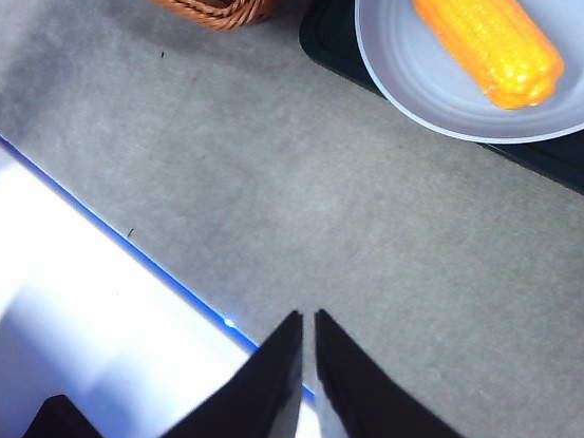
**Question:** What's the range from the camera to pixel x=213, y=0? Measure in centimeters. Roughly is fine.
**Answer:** 37 centimeters

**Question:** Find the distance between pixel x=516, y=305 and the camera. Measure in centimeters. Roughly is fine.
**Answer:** 28 centimeters

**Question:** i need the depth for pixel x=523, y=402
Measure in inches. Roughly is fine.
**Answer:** 11 inches

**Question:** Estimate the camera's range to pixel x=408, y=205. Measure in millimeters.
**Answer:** 316 millimeters

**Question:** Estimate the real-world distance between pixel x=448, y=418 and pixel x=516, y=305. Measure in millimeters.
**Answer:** 80 millimeters

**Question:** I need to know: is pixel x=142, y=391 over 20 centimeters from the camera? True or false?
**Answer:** True

